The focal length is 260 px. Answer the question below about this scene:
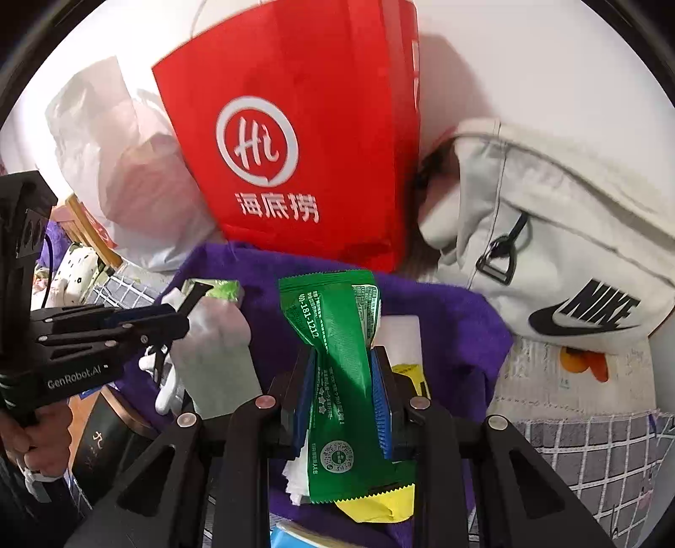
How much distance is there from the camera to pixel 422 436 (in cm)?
6.5

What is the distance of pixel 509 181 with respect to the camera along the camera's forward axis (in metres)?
0.149

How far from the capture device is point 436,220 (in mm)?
215

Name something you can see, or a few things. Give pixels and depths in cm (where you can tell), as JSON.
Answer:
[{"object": "green wrapper", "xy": [337, 337], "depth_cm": 12.0}, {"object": "purple cloth", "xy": [442, 321], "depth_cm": 21.0}, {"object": "yellow pouch", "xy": [376, 506], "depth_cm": 11.9}, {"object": "white Nike bag", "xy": [569, 253]}]

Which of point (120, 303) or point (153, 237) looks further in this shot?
point (120, 303)

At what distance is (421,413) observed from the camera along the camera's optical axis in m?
0.072

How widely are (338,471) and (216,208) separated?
11.46 inches

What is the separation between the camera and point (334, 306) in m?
0.129

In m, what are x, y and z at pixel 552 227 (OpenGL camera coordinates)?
(0.153, 0.043, -0.141)

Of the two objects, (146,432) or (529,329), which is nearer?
(146,432)

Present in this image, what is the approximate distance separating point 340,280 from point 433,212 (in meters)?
0.129

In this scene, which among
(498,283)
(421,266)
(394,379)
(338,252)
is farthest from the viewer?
(421,266)

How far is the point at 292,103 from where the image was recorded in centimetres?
14.7

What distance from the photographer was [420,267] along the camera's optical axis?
0.284 metres

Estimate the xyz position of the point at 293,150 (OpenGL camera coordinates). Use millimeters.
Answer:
(-38, 105, -178)

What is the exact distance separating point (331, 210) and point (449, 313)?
0.133 metres

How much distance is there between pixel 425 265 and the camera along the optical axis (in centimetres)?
28.4

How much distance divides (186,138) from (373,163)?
19.6 centimetres
